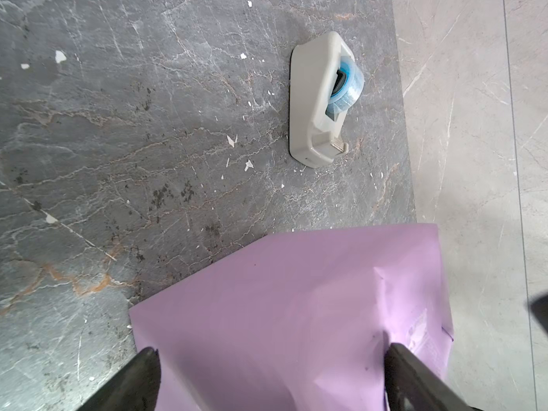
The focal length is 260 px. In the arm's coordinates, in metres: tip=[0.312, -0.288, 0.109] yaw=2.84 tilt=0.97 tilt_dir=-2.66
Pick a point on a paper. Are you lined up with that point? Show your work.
Paper: at (283, 301)
Spot straight below the gripper: (269, 365)
Gap right in the picture ≈ 0.006 m
Gap up in the picture ≈ 0.021 m
Picture right, in the arm's axes = (cos(yaw), sin(yaw)) = (cos(2.84), sin(2.84)) = (-0.955, 0.297)
Picture up, in the arm's axes = (-sin(yaw), cos(yaw)) = (-0.297, -0.955)
Move = gap right × picture right + gap up × picture up = 0.006 × (-0.955, 0.297) + 0.021 × (-0.297, -0.955) = (-0.012, -0.018) m
New position = tip + move = (0.312, -0.288) + (-0.012, -0.018) = (0.300, -0.306) m
Length of the move = √((-0.012)² + (-0.018)²) = 0.022 m
Lined up (within 0.02 m)? 0.022 ≥ 0.02, so no
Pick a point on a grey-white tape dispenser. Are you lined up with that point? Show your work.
Grey-white tape dispenser: at (324, 102)
Spot straight below the gripper: (269, 365)
Gap right in the picture ≈ 0.136 m
Gap up in the picture ≈ 0.176 m
Picture right, in the arm's axes = (cos(yaw), sin(yaw)) = (cos(2.84), sin(2.84)) = (-0.955, 0.297)
Picture up, in the arm's axes = (-sin(yaw), cos(yaw)) = (-0.297, -0.955)
Move = gap right × picture right + gap up × picture up = 0.136 × (-0.955, 0.297) + 0.176 × (-0.297, -0.955) = (-0.182, -0.128) m
New position = tip + move = (0.312, -0.288) + (-0.182, -0.128) = (0.130, -0.416) m
Length of the move = √((-0.182)² + (-0.128)²) = 0.223 m
Lined up (within 0.02 m)? 0.223 ≥ 0.02, so no
